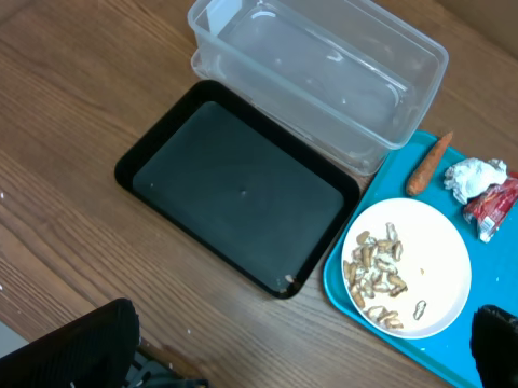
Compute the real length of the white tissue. Roughly 8.8 cm
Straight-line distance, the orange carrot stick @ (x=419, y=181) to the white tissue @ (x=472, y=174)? Roughly 8.2 cm
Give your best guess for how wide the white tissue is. Roughly 5.3 cm
